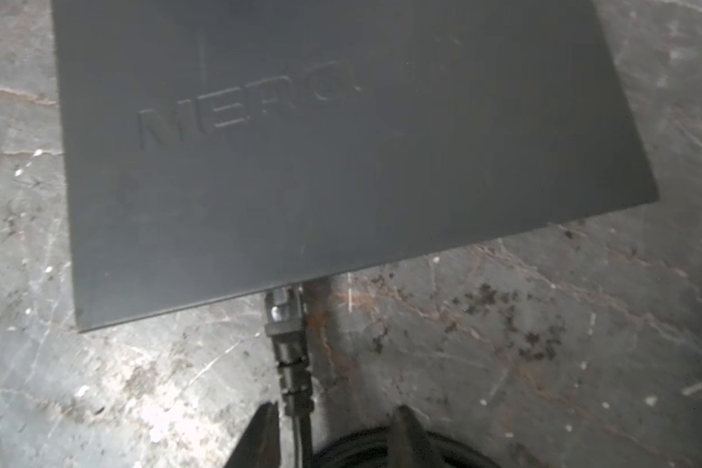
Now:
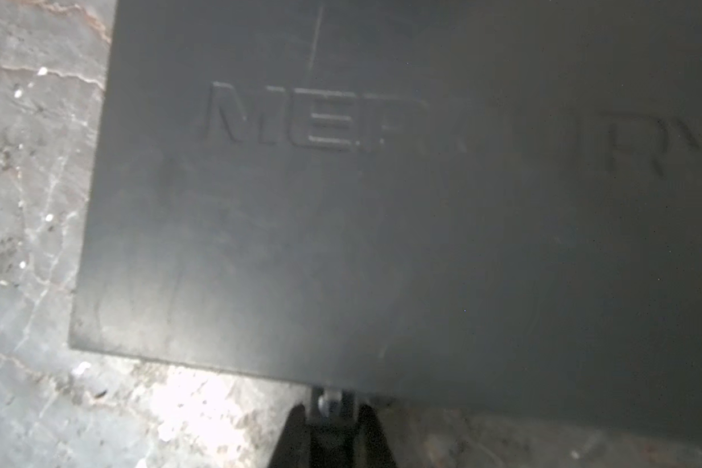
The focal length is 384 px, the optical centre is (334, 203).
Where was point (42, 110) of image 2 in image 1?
[39, 183]
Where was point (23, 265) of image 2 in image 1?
[28, 311]
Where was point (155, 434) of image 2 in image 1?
[147, 437]
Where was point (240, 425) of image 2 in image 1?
[217, 419]
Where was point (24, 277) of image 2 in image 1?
[29, 321]
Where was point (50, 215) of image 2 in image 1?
[50, 267]
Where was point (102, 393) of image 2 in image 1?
[100, 409]
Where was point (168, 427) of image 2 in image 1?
[157, 430]
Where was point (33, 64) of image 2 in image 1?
[30, 148]
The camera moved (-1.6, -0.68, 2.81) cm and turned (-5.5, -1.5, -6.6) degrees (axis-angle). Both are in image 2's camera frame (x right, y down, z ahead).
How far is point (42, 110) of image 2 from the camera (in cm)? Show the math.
Match in image 1: (39, 183)
Lens distortion: small
Without the rotation = (39, 183) rotated by (5.5, 1.5, 6.6) degrees = (57, 113)
Shift in x = 57 − 42 = 15 px
Pixels from centre = 57 − 334 = -277 px
Depth = (focal length × move right − pixels from centre × move ahead) ÷ shift = (384 × (-1.6) − (-277) × 2.81) ÷ 15 = (-614.4 − (-778.37)) ÷ 15 = 163.97 ÷ 15 = 10.9 cm
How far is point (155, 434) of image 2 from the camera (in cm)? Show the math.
Match in image 1: (147, 437)
Lens distortion: small, but non-square pixels can throw off triangulation
Estimated depth ≈ 10.4 cm
